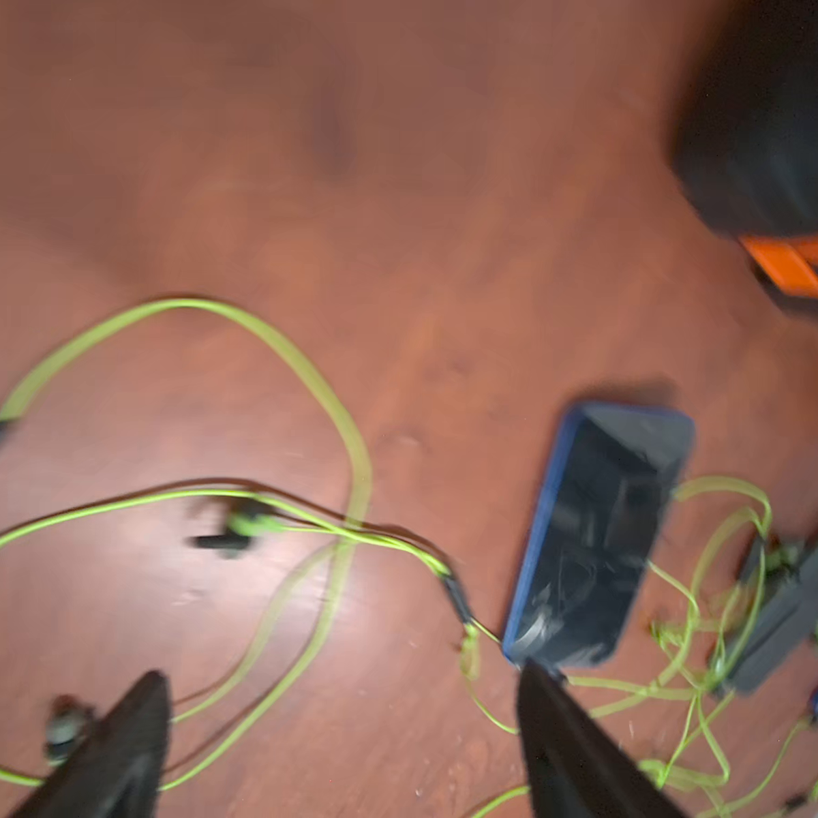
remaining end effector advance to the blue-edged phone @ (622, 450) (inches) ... 5.6
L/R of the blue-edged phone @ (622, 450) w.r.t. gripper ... right
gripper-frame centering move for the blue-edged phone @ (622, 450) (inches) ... right by 5.6; down by 1.2
